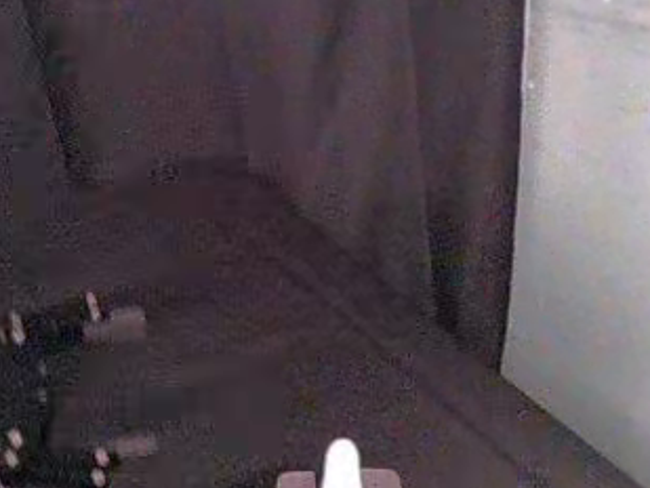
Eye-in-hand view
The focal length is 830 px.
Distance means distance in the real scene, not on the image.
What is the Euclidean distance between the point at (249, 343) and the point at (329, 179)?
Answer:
32.5 cm
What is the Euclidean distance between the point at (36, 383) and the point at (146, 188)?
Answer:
43.4 cm
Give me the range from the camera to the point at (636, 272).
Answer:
84.6 cm
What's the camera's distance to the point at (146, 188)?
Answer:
83.4 cm
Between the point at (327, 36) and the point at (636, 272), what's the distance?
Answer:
38.8 cm
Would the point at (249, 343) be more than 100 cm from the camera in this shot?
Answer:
no
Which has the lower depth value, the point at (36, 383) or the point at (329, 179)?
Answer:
the point at (36, 383)
